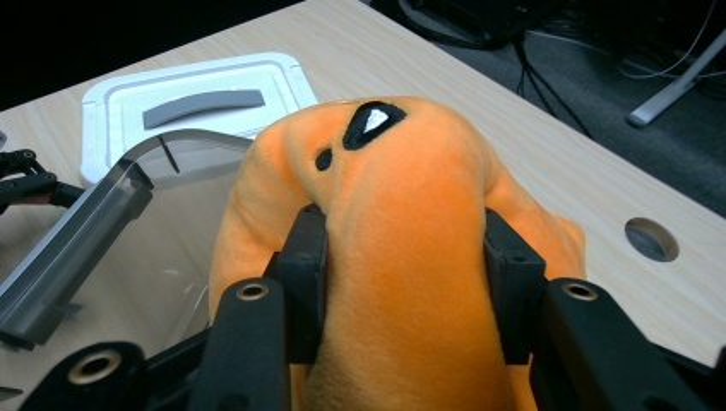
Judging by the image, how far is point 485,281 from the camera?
79mm

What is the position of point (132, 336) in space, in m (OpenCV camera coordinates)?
(-0.169, 0.097, 0.272)

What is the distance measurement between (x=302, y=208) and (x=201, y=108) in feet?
1.125

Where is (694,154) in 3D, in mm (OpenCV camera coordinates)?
(1238, -187, 1378)

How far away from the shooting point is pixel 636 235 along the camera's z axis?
36.9 cm

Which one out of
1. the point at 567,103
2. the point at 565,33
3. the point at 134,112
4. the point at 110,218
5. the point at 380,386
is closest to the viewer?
the point at 380,386

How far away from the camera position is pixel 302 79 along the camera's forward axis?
17.62 inches

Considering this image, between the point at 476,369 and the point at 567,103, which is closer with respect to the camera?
the point at 476,369

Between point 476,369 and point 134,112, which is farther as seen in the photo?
point 134,112

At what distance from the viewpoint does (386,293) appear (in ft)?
0.242

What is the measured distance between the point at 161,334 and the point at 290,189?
0.781 feet

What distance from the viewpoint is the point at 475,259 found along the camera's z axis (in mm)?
79

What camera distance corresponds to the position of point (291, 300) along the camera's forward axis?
0.073m

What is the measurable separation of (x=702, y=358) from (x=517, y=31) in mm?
1727

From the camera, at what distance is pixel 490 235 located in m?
0.084

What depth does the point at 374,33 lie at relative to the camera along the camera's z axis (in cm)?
53.0

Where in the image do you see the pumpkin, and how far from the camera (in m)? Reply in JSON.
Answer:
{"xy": [403, 213], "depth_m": 0.077}

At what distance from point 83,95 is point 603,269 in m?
0.565
